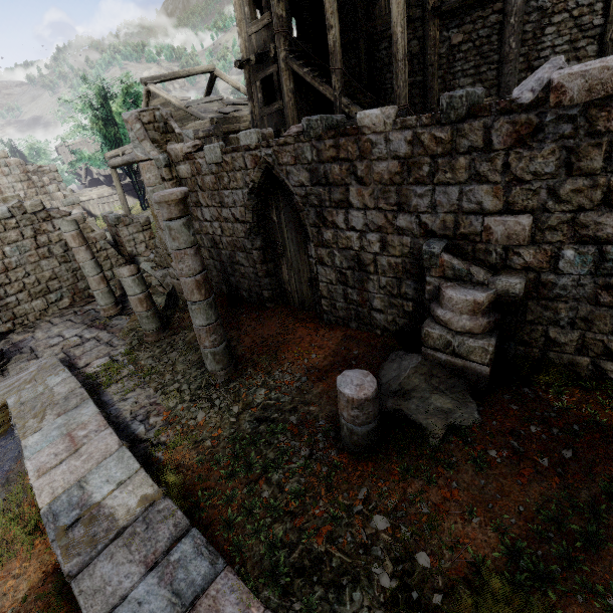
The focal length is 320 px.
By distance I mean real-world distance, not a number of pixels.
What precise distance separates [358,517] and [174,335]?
22.9ft

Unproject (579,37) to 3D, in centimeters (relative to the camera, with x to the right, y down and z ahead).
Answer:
(751, -741, 885)

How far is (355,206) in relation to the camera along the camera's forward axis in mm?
5979

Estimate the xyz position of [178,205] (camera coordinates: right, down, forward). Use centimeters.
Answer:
(-215, -170, 534)

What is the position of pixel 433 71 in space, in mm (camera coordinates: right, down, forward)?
(4409, -8159, 11112)

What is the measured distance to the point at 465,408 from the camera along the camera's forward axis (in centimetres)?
476

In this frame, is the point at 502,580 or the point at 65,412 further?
the point at 65,412

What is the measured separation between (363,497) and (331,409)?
5.07 ft

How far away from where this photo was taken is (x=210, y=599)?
3446mm

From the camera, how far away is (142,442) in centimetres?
574

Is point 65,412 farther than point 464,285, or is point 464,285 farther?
point 65,412

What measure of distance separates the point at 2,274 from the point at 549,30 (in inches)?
743

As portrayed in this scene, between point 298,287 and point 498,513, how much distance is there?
5966mm

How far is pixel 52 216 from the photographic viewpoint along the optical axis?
38.9 ft

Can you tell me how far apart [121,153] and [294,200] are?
18549mm

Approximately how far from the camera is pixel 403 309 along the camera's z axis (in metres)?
6.26

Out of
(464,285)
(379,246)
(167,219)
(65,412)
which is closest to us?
(464,285)

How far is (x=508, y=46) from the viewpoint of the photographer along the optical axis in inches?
380

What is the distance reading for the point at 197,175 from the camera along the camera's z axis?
859 centimetres

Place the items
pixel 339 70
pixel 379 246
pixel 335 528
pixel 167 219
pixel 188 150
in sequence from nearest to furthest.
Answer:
pixel 335 528
pixel 167 219
pixel 379 246
pixel 188 150
pixel 339 70

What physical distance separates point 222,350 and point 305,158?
4166 millimetres

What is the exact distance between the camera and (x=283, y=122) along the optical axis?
13423mm

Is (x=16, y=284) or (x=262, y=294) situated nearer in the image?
(x=262, y=294)
